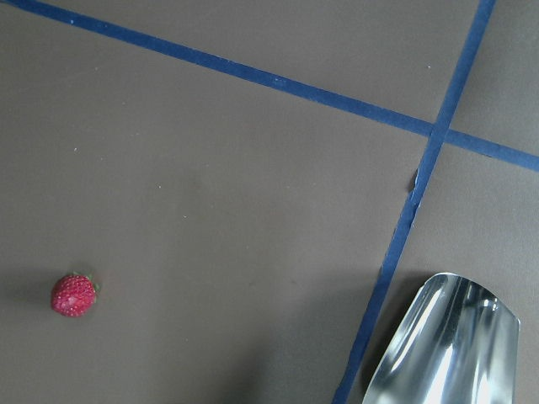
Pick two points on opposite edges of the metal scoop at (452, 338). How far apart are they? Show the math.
True size ≈ 8.5 cm
Edge pixels: (392, 338), (517, 338)
Size in pixels = 517 − 392 = 125 px
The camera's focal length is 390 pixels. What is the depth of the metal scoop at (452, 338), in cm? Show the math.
Distance from the camera = focal length × true size / size in pixels = 390 × 8.5 / 125 = 26.5 cm
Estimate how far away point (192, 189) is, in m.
0.299
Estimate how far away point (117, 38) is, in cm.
29.6
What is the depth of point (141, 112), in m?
0.299
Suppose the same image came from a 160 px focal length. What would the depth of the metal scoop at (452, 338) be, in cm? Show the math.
Distance from the camera = focal length × true size / size in pixels = 160 × 8.5 / 125 = 10.9 cm
